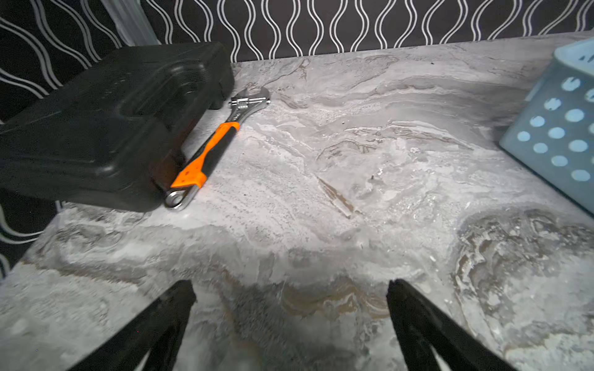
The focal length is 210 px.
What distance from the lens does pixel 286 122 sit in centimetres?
26.9

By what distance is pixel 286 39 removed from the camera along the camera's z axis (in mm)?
387

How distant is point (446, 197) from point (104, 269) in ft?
0.98

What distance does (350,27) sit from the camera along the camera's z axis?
0.37m

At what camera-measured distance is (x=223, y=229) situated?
185mm

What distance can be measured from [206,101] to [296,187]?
0.15 m

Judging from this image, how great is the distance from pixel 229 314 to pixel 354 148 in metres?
0.18

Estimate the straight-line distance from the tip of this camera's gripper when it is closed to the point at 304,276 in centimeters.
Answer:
6.3

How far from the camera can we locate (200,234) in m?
0.18

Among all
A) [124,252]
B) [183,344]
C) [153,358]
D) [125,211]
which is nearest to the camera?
[153,358]

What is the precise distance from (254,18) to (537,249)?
453mm

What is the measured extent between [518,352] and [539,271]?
5.6cm

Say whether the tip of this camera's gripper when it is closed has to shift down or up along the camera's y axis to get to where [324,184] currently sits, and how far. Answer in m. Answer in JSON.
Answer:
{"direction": "up", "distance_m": 0.043}

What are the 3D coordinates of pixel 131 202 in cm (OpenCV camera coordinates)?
(-14.1, 2.1, 18.1)

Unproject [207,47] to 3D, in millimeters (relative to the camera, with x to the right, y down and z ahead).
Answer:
(-112, -159, 273)

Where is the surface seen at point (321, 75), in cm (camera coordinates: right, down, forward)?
(4.7, -15.3, 33.6)

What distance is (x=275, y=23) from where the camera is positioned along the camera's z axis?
37.1 centimetres

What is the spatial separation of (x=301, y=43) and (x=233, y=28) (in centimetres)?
12.8

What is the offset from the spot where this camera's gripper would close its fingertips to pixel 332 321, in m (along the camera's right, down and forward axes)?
(0.026, 0.039, 0.041)

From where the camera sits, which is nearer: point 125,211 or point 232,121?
point 125,211

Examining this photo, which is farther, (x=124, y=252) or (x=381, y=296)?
(x=124, y=252)

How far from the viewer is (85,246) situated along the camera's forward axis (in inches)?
7.50

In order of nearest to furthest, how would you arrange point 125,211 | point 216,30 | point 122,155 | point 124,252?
point 122,155 < point 124,252 < point 125,211 < point 216,30

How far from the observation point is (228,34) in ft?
1.27

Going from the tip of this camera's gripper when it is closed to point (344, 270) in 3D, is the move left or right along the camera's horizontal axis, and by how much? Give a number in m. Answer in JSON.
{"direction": "right", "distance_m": 0.039}

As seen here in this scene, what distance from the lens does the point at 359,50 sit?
0.40m
